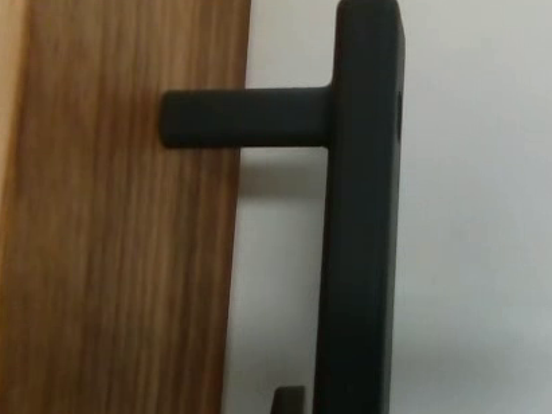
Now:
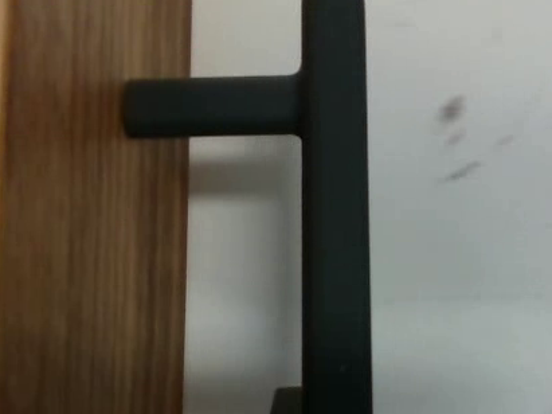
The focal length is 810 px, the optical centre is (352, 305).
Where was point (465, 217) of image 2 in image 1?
out of view
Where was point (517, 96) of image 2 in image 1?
out of view
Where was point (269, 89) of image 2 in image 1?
moved
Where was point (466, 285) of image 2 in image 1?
out of view
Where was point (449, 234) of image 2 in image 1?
out of view
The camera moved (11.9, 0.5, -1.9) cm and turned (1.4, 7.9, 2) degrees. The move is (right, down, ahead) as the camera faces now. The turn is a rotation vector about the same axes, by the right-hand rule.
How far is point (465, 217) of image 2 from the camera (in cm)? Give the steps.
Match in image 1: out of view, so can't triangulate
Depth ≈ 23.1 cm
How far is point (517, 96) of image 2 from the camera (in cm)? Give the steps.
Match in image 1: out of view, so can't triangulate
Depth ≈ 23.7 cm
